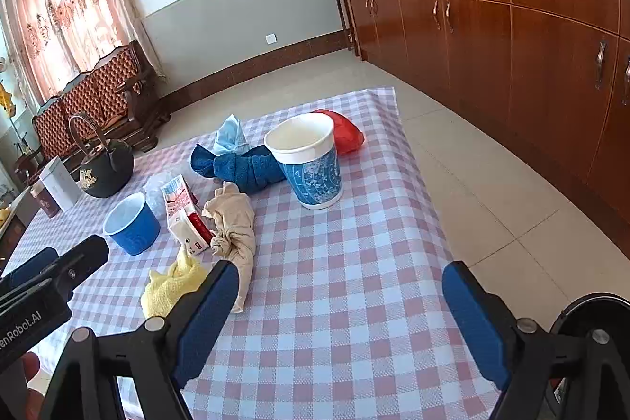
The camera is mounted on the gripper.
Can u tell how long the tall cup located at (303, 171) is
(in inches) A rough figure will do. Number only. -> 4
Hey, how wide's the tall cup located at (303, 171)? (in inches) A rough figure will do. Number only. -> 2
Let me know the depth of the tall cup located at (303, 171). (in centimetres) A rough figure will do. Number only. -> 27
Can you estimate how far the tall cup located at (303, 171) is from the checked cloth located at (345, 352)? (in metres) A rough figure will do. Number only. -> 0.17
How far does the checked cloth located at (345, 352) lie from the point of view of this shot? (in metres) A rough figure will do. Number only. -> 0.19
